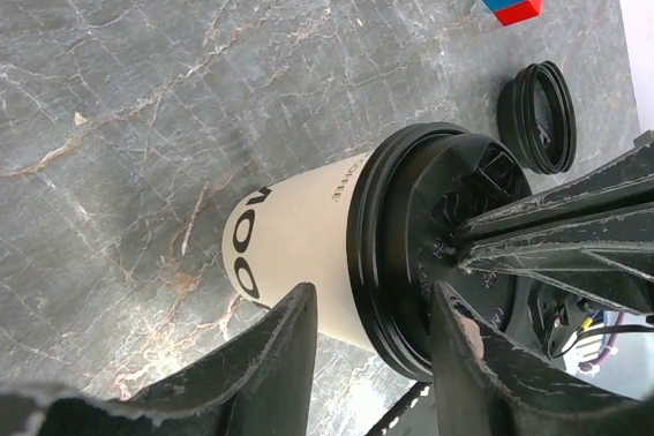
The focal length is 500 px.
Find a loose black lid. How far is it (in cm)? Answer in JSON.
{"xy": [540, 115], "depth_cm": 42.3}
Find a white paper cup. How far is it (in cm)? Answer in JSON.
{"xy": [301, 242], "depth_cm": 16.9}
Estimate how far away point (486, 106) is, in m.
0.39
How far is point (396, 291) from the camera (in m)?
0.15
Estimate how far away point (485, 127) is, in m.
0.39
